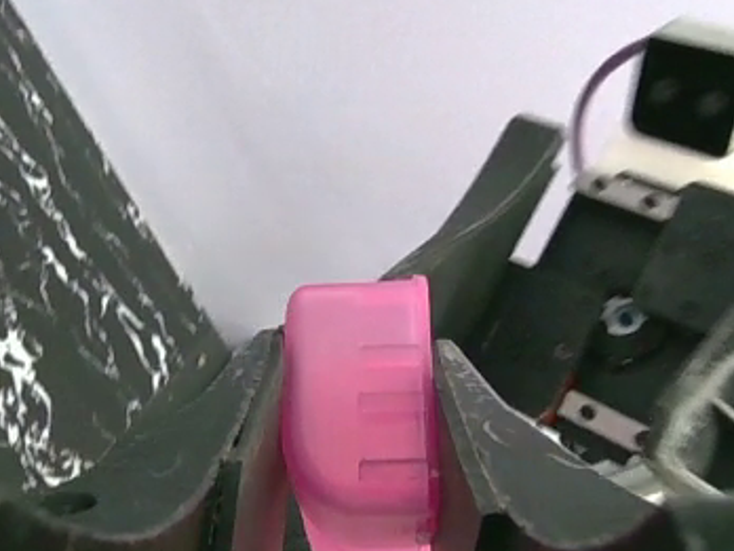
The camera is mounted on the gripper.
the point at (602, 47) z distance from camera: 28.4 inches
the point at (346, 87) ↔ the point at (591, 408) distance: 21.7 inches
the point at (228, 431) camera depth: 3.8 inches
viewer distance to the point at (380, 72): 29.7 inches
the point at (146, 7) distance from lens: 30.0 inches
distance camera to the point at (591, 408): 10.4 inches
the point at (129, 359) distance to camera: 25.3 inches
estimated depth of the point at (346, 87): 30.1 inches
